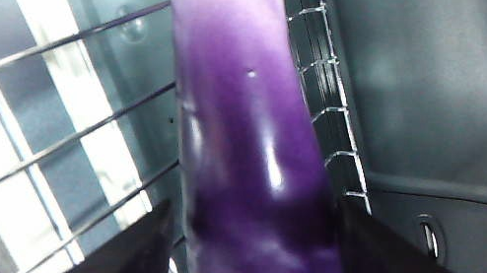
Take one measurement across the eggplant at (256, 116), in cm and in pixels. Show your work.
Physical span ≈ 3.3 cm
Edges: (180, 132), (306, 107)
Apparent span = √((306 − 180)² + (132 − 107)²) = 128 px
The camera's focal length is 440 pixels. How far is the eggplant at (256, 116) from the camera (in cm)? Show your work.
Depth = focal length × physical span / apparent span = 440 × 3.3 / 128 = 11.3 cm
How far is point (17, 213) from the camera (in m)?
0.175
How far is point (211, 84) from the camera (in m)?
0.107
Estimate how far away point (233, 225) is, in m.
0.109
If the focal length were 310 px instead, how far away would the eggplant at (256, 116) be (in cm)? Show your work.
Depth = focal length × physical span / apparent span = 310 × 3.3 / 128 = 8.0 cm
